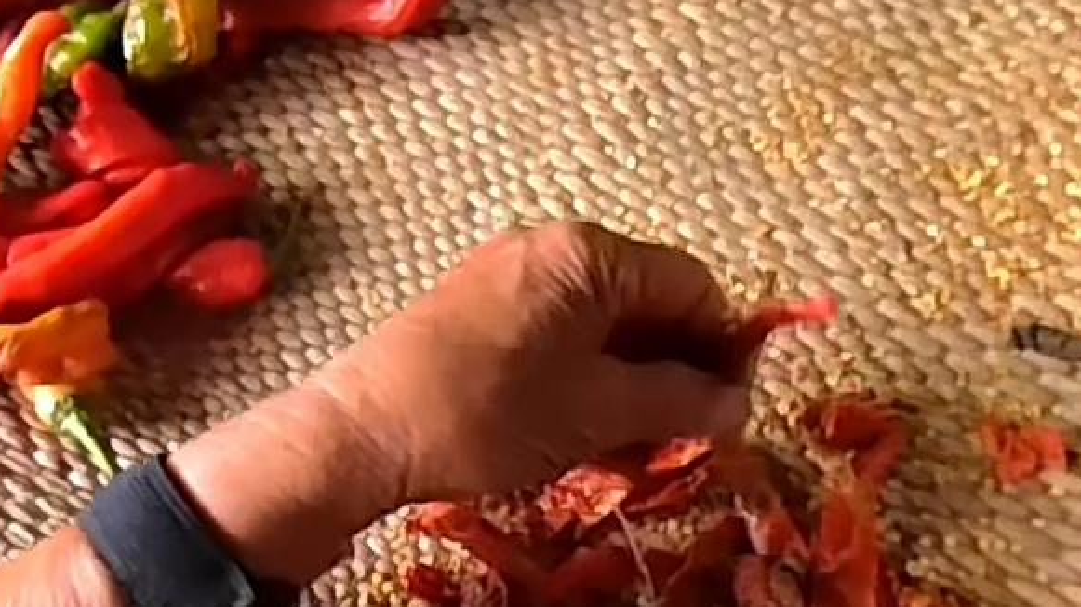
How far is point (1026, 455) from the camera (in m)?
0.371
